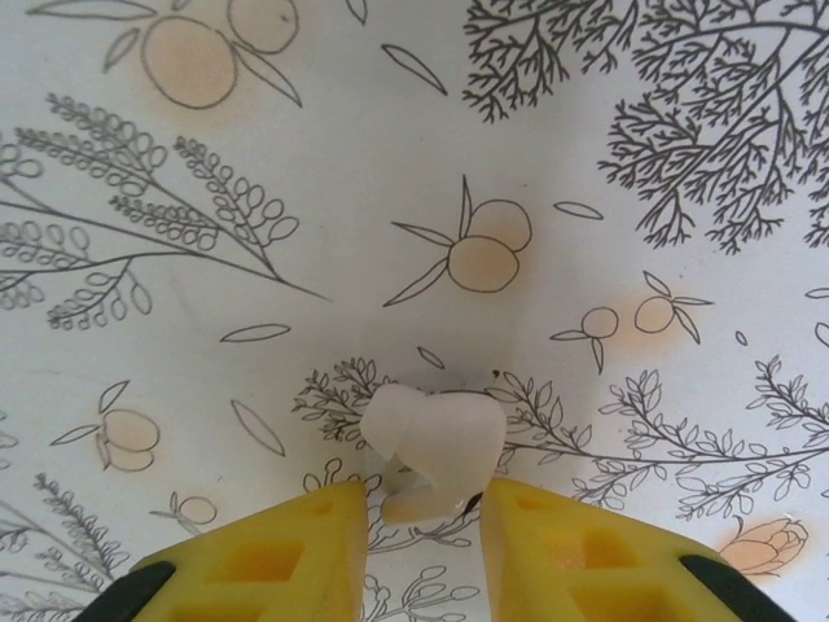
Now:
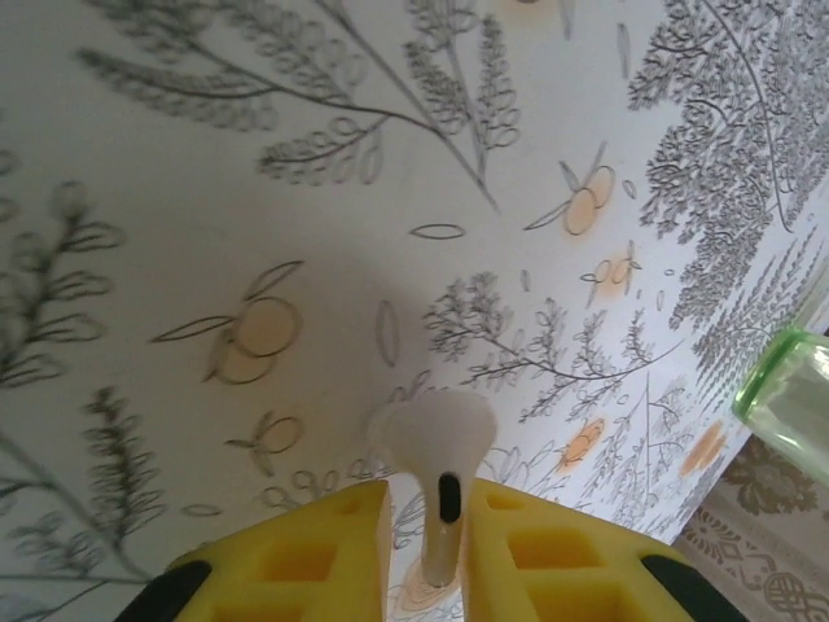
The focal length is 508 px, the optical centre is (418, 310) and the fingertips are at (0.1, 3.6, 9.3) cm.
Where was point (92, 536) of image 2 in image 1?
[88, 566]
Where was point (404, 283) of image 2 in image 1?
[245, 383]
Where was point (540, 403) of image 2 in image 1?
[587, 493]
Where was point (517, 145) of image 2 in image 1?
[305, 230]
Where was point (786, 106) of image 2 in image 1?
out of view
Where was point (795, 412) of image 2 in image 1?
out of view
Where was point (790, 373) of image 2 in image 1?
out of view
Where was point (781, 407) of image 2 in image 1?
out of view
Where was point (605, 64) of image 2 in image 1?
[389, 96]
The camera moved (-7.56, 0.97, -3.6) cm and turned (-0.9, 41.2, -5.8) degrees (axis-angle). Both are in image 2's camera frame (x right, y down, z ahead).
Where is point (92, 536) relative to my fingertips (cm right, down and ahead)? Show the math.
Same point in image 1: (88, 566)
Lens distortion: small
Without the rotation = (88, 566) rotated by (0.9, -41.2, 5.8) degrees = (-1507, 949)
Shift in x = -1507 - 92 = -1599 px
Pixels from centre = -1507 - 418 = -1925 px
Depth = (focal length * move right - pixels from centre * move ahead) / shift = (508 * (-7.56) - (-1925) * (-3.6)) / (-1599) = (-3840.48 - 6930) / (-1599) = -10770.48 / (-1599) = 6.7 cm
Right of the camera = (x - centre x) * depth / focal length = (92 - 418) * 6.7 / 508 = -4.3 cm
Down from the camera = (y - centre y) * depth / focal length = (536 - 310) * 6.7 / 508 = 3.0 cm
From the fingertips = (right, down, depth) - fingertips = (-4.3, 3.0, 6.7) - (0.1, 3.6, 9.3) = (-4.4, -0.6, -2.6) cm
Is that point where the fingertips would close? maybe
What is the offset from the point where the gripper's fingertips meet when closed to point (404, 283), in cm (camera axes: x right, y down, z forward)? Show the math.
Same point in image 1: (245, 383)
Lens distortion: small
Without the rotation = (245, 383) rotated by (0.9, -41.2, 5.8) degrees = (-477, 372)
Shift in x = -477 - 404 = -881 px
Pixels from centre = -477 - 418 = -895 px
Depth = (focal length * move right - pixels from centre * move ahead) / shift = (508 * (-7.56) - (-895) * (-3.6)) / (-881) = (-3840.48 - 3222) / (-881) = -7062.48 / (-881) = 8.0 cm
Right of the camera = (x - centre x) * depth / focal length = (404 - 418) * 8.0 / 508 = -0.2 cm
Down from the camera = (y - centre y) * depth / focal length = (283 - 310) * 8.0 / 508 = -0.4 cm
From the fingertips = (right, down, depth) - fingertips = (-0.2, -0.4, 8.0) - (0.1, 3.6, 9.3) = (-0.3, -4.0, -1.3) cm
Is that point where the fingertips would close? no
